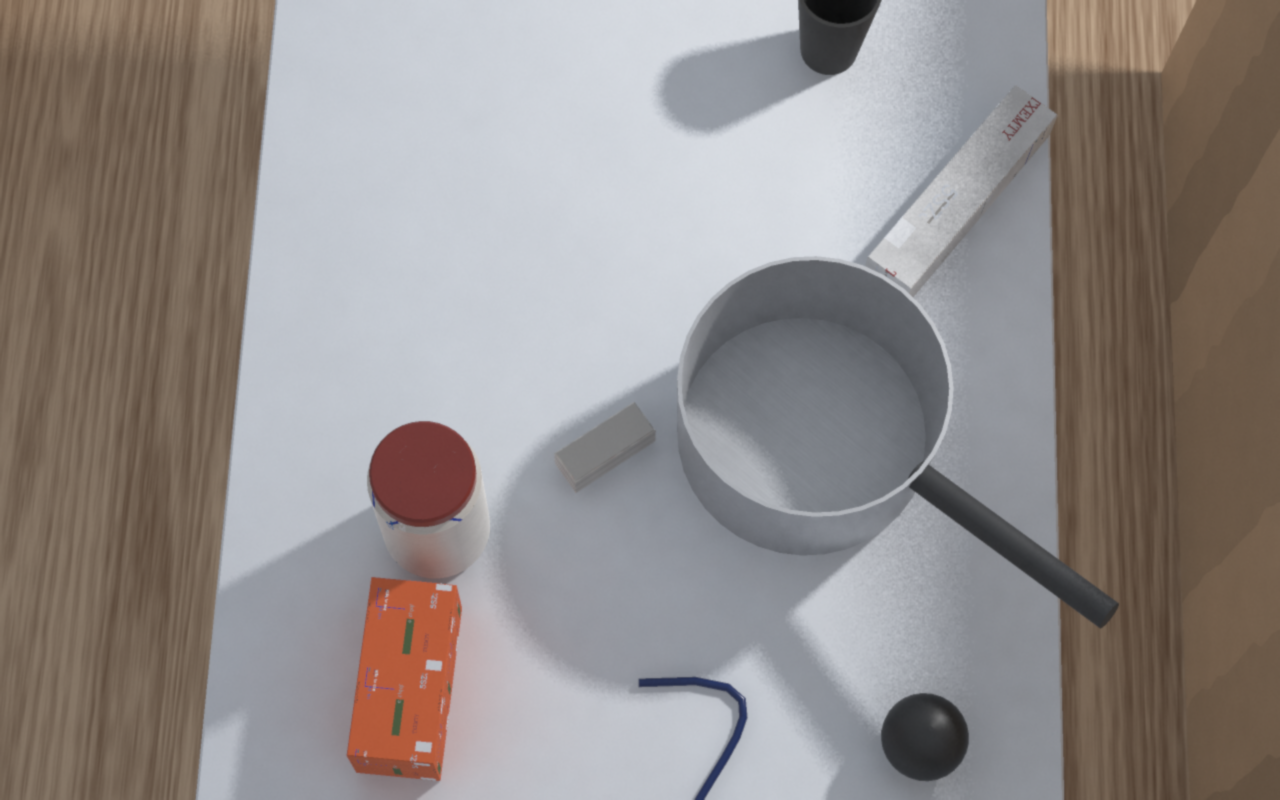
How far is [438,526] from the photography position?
163.8cm

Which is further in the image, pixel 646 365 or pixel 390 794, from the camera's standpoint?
pixel 646 365

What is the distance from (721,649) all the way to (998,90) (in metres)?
0.518

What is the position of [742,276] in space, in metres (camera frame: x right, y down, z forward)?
(0.075, -0.091, 1.719)

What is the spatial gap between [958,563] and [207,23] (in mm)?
1362

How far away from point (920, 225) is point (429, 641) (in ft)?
1.643

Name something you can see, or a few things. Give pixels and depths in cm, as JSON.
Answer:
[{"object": "box", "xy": [963, 191], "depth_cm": 182.5}, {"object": "block", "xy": [605, 447], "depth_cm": 176.5}]

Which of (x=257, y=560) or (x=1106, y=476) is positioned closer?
(x=257, y=560)

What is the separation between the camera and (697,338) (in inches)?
68.34

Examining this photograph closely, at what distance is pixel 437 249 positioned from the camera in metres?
1.847

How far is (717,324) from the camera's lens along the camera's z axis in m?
1.765

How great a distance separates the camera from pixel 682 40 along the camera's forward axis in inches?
75.21

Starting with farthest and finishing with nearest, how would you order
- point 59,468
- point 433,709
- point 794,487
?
point 59,468
point 794,487
point 433,709

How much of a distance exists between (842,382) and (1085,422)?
0.864 meters

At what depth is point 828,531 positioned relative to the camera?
1.702 meters

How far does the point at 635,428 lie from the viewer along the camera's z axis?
1.770 m

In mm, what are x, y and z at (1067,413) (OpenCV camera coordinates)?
(477, 15, 2607)

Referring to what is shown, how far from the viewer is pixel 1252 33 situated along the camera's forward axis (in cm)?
233.3
